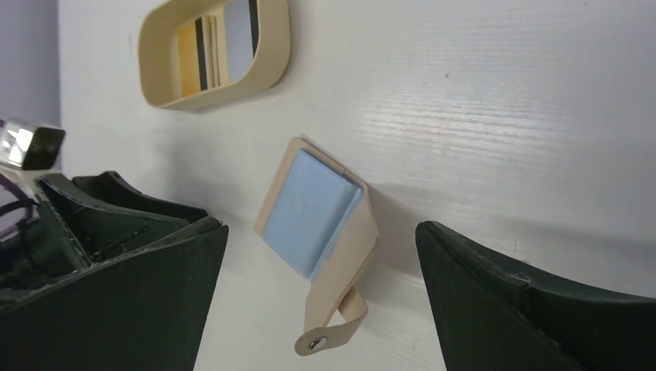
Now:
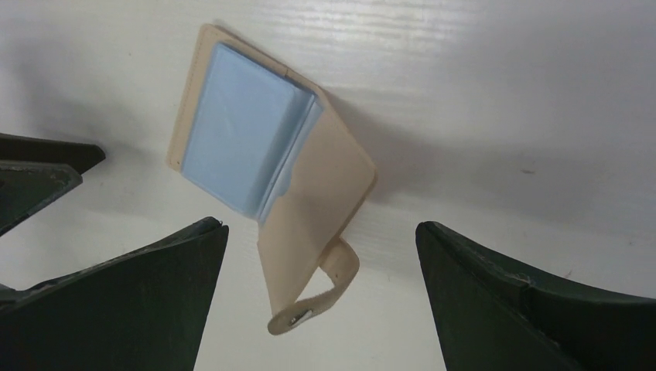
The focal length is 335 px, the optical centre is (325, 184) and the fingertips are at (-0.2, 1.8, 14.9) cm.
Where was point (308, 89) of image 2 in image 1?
[357, 184]
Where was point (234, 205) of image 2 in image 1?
[296, 266]
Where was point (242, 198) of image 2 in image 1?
[301, 261]
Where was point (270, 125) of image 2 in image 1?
[328, 207]
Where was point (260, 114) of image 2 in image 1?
[322, 198]
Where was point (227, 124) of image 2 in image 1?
[299, 204]
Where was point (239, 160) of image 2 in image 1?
[303, 231]
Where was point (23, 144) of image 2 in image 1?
[163, 204]
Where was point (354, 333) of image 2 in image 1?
out of view
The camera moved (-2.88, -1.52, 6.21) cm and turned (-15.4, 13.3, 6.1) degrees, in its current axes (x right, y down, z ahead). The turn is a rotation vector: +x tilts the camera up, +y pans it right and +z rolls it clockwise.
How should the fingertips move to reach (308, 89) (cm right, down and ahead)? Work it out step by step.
Same point in image 1: (357, 184)
Lens distortion: small
With the camera's turn undone = (357, 184) rotated by (15.4, -13.3, -6.1) degrees = (273, 92)
Parallax in x = 273 - 308 = -35 px
Pixels from centre = 273 - 325 = -52 px
Depth = (focal length · move right - pixels from centre · move ahead) / parallax = (335 · (-2.88) - (-52) · 6.21) / (-35) = (-964.8 - (-322.92)) / (-35) = -641.88 / (-35) = 18.3 cm
Right of the camera = (x - centre x) · depth / focal length = (308 - 325) · 18.3 / 335 = -0.9 cm
Down from the camera = (y - centre y) · depth / focal length = (89 - 184) · 18.3 / 335 = -5.2 cm
From the fingertips = (right, down, depth) - fingertips = (-0.9, -5.2, 18.3) - (-0.2, 1.8, 14.9) = (-0.7, -7.0, 3.4) cm
Between the fingers? no
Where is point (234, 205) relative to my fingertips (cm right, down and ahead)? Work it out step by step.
Same point in image 1: (296, 266)
Lens distortion: small
With the camera's turn undone = (296, 266) rotated by (15.4, -13.3, -6.1) degrees = (221, 183)
Parallax in y = 183 - 205 = -22 px
Pixels from centre = 183 - 184 = -1 px
Depth = (focal length · move down - pixels from centre · move ahead) / parallax = (335 · (-1.52) - (-1) · 6.21) / (-22) = (-509.2 - (-6.21)) / (-22) = -502.99 / (-22) = 22.9 cm
Right of the camera = (x - centre x) · depth / focal length = (234 - 325) · 22.9 / 335 = -6.2 cm
Down from the camera = (y - centre y) · depth / focal length = (205 - 184) · 22.9 / 335 = 1.4 cm
From the fingertips = (right, down, depth) - fingertips = (-6.2, 1.4, 22.9) - (-0.2, 1.8, 14.9) = (-6.0, -0.4, 8.0) cm
Between the fingers? no
